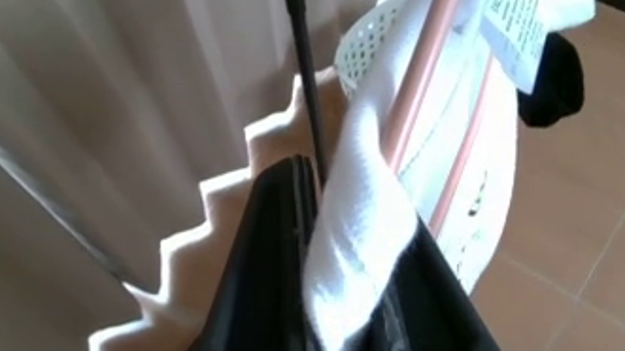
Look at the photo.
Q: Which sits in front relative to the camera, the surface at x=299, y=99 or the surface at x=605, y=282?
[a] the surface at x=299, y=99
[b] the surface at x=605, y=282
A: [b] the surface at x=605, y=282
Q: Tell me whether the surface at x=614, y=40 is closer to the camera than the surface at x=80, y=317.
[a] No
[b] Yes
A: [a] No
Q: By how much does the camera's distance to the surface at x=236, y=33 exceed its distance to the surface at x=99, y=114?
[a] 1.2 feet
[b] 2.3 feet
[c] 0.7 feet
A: [c] 0.7 feet
